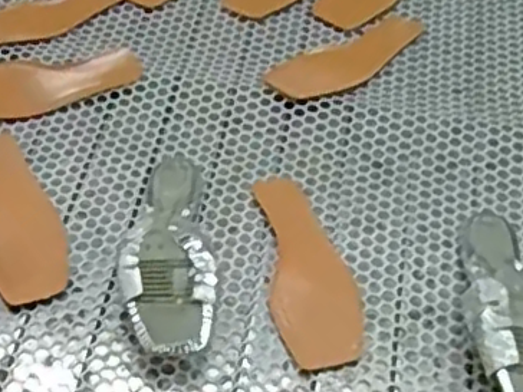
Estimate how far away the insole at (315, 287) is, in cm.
77.7
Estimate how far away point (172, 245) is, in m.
0.726
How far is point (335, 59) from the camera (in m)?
0.928
